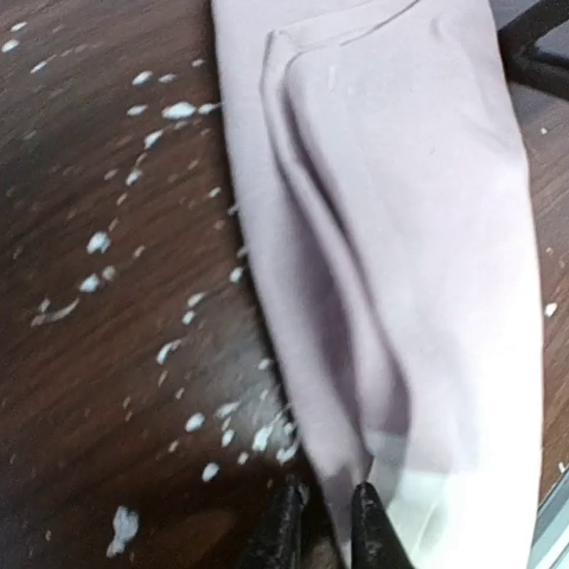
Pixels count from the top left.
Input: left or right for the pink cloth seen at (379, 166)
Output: right
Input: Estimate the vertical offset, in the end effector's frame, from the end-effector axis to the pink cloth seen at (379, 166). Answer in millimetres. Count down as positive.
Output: -75
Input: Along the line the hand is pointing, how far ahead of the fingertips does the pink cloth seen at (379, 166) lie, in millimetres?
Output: 41
